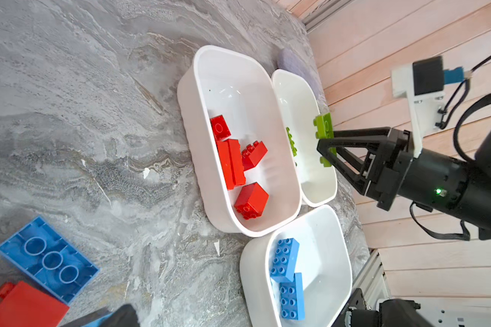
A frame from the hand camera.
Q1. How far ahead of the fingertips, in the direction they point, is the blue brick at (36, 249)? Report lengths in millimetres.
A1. 90 millimetres

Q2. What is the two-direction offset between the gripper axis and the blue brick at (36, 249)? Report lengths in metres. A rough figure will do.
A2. 0.17 metres to the left and 0.05 metres down

